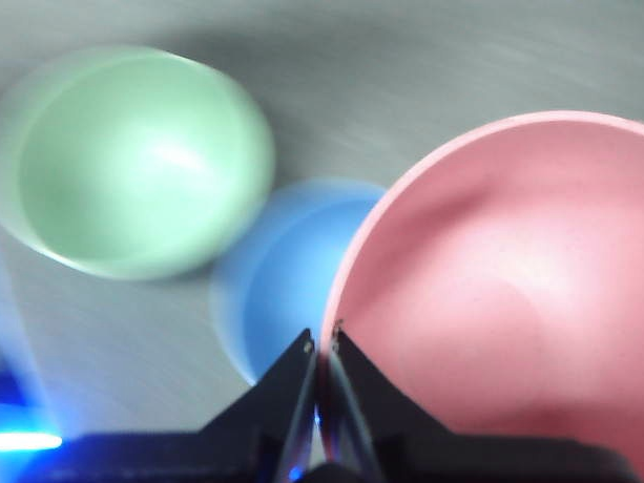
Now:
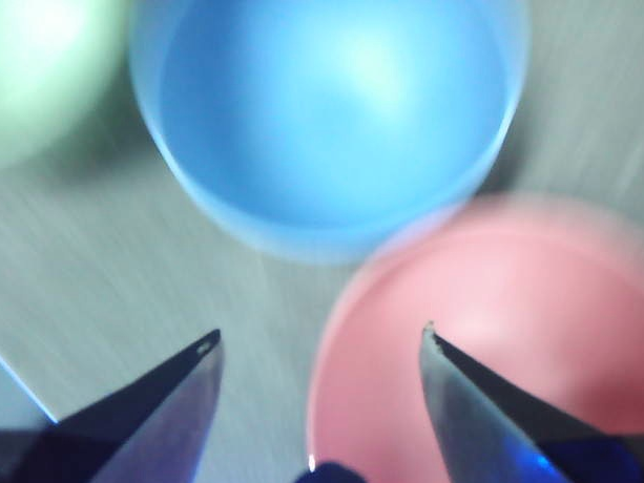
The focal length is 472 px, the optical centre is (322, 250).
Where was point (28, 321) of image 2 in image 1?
[66, 364]
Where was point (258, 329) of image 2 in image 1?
hidden
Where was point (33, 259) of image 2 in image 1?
[86, 317]
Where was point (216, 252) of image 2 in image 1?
[225, 360]
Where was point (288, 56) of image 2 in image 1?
[329, 240]
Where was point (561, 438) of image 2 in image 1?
on the gripper
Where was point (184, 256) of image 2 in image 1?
[200, 355]
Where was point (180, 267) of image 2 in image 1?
[194, 362]
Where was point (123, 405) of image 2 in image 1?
on the gripper
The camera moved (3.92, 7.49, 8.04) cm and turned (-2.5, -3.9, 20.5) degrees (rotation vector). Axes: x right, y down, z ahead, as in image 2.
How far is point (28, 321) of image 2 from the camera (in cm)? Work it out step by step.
Match in image 1: (66, 364)
Lens distortion: small
Corrected for the turn = (66, 364) rotated by (2.5, 3.9, -20.5) degrees = (158, 413)
Parallax in x = 158 - 28 = 130 px
Pixels from centre = 158 - 322 = -164 px
Depth = (focal length × move right - pixels from centre × move ahead) / parallax = (472 × 3.92 - (-164) × 8.04) / 130 = (1850.24 - (-1318.56)) / 130 = 3168.8 / 130 = 24.4 cm
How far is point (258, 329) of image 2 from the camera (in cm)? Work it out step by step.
Match in image 1: hidden, so can't triangulate
Depth ≈ 24.1 cm
